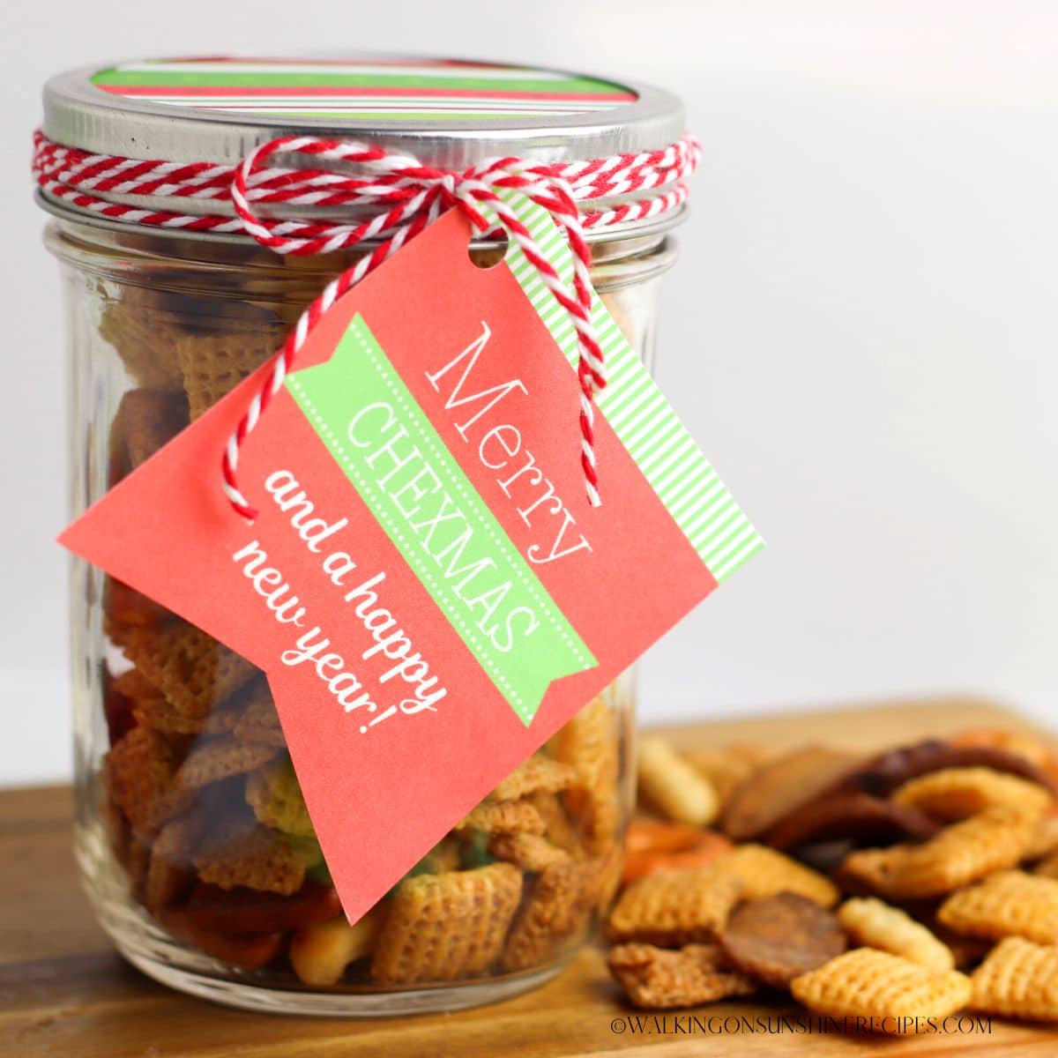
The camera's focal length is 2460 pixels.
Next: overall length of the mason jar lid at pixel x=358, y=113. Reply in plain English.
The length of the mason jar lid at pixel x=358, y=113 is about 0.087 m.

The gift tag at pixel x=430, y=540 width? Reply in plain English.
The real width of the gift tag at pixel x=430, y=540 is roughly 0.063 m.

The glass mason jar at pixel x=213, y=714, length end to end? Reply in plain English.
The real-world length of the glass mason jar at pixel x=213, y=714 comes to approximately 0.139 m.

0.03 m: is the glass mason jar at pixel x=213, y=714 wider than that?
Yes

